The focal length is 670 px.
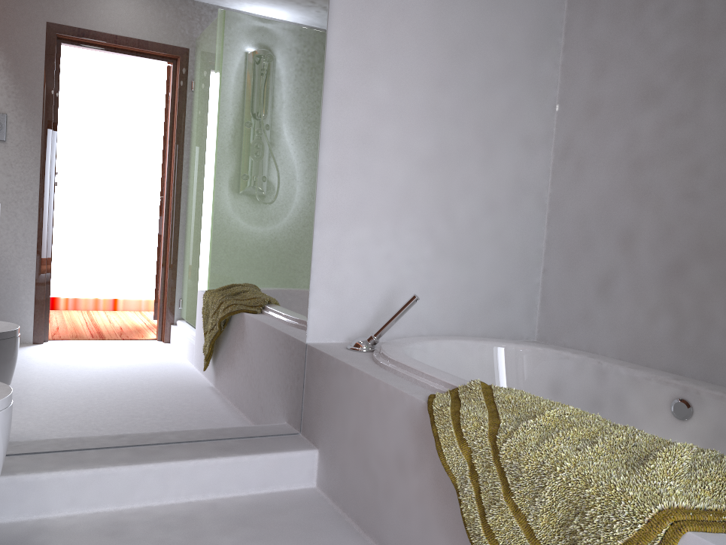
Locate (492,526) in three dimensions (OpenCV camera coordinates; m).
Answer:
(0.25, 0.49, 1.29)

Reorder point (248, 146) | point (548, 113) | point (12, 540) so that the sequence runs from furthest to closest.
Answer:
1. point (548, 113)
2. point (248, 146)
3. point (12, 540)

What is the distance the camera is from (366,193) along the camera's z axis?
7.92 feet

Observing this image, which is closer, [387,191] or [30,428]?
[30,428]

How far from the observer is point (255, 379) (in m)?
2.27

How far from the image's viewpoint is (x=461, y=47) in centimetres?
254

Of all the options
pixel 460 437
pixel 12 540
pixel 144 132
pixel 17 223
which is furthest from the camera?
pixel 144 132

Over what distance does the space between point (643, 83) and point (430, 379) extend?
139cm

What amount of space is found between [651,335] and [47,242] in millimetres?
1974

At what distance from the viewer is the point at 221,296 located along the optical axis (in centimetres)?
219

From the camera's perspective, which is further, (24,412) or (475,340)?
(475,340)

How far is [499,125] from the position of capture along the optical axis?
8.70ft

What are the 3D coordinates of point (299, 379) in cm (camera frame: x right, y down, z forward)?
(-22, 37, 234)

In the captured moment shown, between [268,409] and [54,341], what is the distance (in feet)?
2.36

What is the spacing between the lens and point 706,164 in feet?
7.02

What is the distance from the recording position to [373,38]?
2377 millimetres

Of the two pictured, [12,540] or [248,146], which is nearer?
[12,540]

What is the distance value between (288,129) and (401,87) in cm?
48

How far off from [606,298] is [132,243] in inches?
66.4

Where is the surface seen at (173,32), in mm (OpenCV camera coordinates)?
(-582, -736, 2056)

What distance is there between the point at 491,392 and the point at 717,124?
1.24 m

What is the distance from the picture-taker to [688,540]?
976 mm

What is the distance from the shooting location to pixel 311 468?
2212mm
